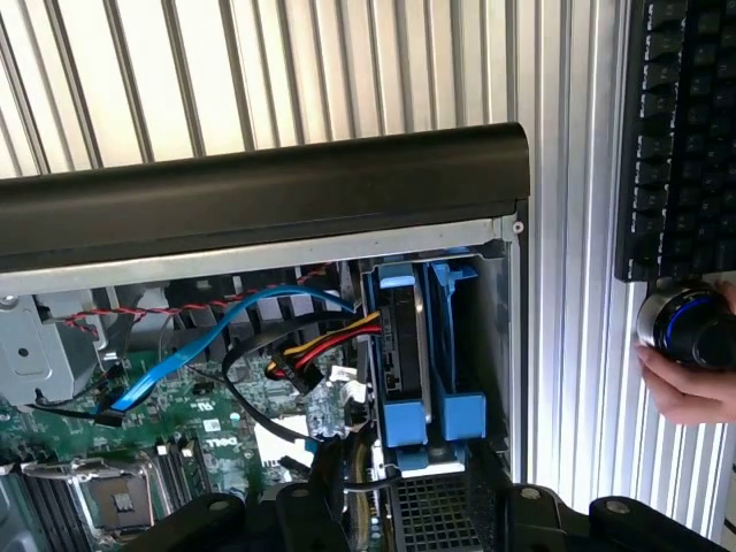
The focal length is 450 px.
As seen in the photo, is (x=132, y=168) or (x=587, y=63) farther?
(x=587, y=63)

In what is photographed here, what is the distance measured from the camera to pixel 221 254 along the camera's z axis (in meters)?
0.193

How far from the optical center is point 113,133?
0.337 meters

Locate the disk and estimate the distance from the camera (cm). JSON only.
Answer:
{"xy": [406, 335], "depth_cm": 22.6}

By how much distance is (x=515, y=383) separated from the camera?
21.9 centimetres

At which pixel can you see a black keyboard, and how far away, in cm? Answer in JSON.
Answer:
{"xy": [680, 138], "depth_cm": 32.4}

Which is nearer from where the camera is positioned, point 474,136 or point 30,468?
point 474,136

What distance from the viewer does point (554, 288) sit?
389 millimetres

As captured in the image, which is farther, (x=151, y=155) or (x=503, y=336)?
(x=151, y=155)

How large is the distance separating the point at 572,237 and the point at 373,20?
23.1 cm

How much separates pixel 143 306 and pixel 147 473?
20.4 cm

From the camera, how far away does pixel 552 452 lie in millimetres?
441

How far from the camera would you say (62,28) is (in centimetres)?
31.5

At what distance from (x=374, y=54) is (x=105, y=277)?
0.794ft

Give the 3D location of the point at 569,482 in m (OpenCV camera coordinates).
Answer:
(0.205, 0.203, 0.453)

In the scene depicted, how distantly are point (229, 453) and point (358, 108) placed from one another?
1.017ft

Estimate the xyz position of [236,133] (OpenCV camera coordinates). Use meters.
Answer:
(-0.099, -0.111, 0.341)

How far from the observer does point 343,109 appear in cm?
33.8

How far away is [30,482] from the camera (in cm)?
39.3
